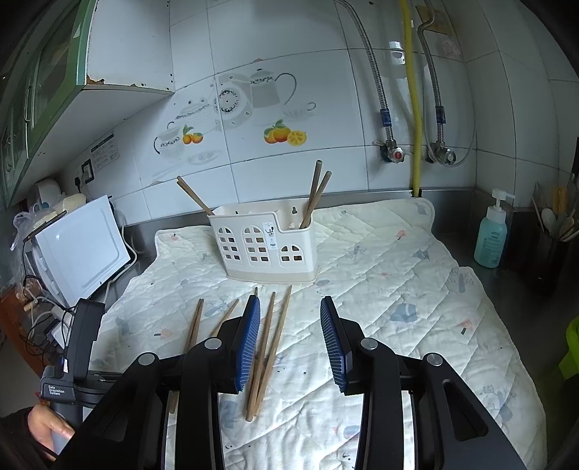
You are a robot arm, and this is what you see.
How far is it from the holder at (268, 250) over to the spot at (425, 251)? 33.4 cm
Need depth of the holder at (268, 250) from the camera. 39.4 cm
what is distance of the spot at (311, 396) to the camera 20.1 cm
